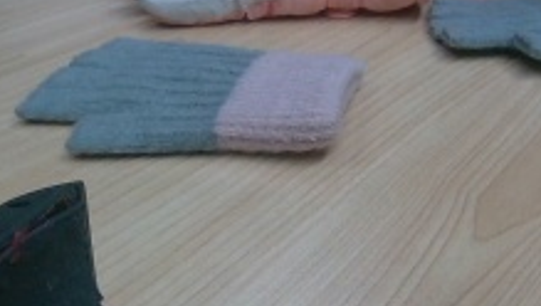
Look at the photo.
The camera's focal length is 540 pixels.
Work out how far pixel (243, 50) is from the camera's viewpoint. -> 295 millimeters
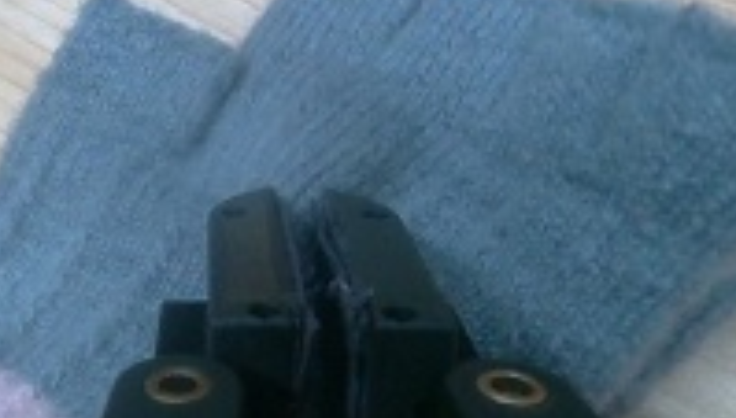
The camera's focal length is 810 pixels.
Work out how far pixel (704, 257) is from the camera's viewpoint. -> 105 millimeters
